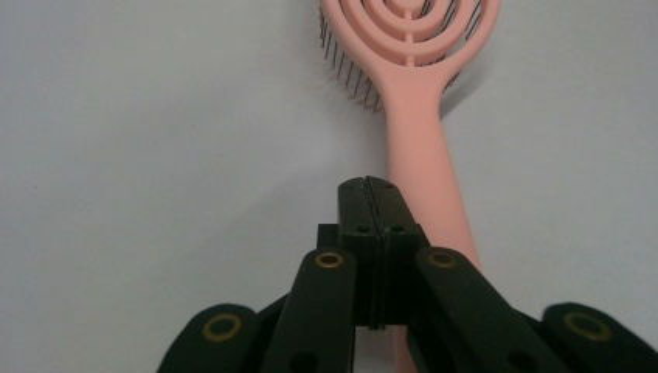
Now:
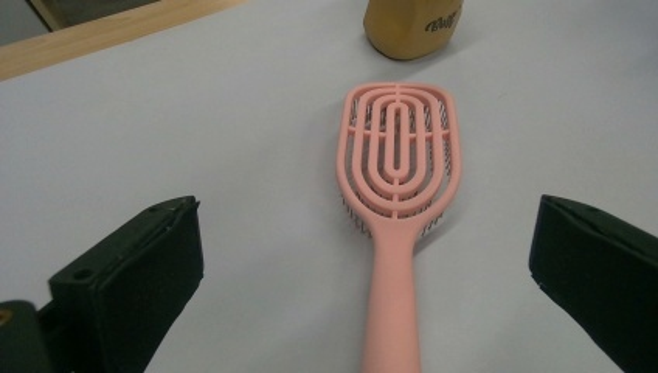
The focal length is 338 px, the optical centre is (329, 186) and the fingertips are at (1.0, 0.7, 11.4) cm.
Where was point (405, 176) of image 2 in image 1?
[420, 7]
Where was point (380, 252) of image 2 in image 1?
[397, 110]
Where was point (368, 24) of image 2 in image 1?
out of view
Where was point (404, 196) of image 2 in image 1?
[420, 36]
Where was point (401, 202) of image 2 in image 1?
[417, 44]
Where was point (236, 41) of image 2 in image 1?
out of view
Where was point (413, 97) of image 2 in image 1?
out of view
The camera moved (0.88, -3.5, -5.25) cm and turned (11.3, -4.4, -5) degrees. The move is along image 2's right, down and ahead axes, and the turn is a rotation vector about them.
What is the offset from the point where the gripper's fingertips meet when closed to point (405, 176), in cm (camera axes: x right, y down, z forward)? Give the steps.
Same point in image 1: (420, 7)
Lens distortion: small
With the camera's turn undone = (420, 7) rotated by (-11.3, 4.4, 5) degrees = (452, 91)
Disparity in y = 91 - 176 = -85 px
Pixels from centre = 91 - 186 = -95 px
Depth = (focal length * move down - pixels from centre * move ahead) / disparity = (338 * (-3.5) - (-95) * (-5.25)) / (-85) = (-1183 - 498.75) / (-85) = -1681.75 / (-85) = 19.8 cm
Right of the camera = (x - centre x) * depth / focal length = (405 - 329) * 19.8 / 338 = 4.5 cm
Down from the camera = (y - centre y) * depth / focal length = (176 - 186) * 19.8 / 338 = -0.6 cm
From the fingertips = (right, down, depth) - fingertips = (4.5, -0.6, 19.8) - (1.0, 0.7, 11.4) = (3.5, -1.3, 8.4) cm
Between the fingers? no
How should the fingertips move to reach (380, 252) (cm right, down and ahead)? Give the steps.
Same point in image 1: (397, 110)
Lens distortion: small
With the camera's turn undone = (397, 110) rotated by (-11.3, 4.4, 5) degrees = (426, 184)
Disparity in y = 184 - 252 = -68 px
Pixels from centre = 184 - 186 = -2 px
Depth = (focal length * move down - pixels from centre * move ahead) / disparity = (338 * (-3.5) - (-2) * (-5.25)) / (-68) = (-1183 - 10.5) / (-68) = -1193.5 / (-68) = 17.6 cm
Right of the camera = (x - centre x) * depth / focal length = (380 - 329) * 17.6 / 338 = 2.7 cm
Down from the camera = (y - centre y) * depth / focal length = (252 - 186) * 17.6 / 338 = 3.4 cm
From the fingertips = (right, down, depth) - fingertips = (2.7, 3.4, 17.6) - (1.0, 0.7, 11.4) = (1.7, 2.7, 6.2) cm
Between the fingers? no
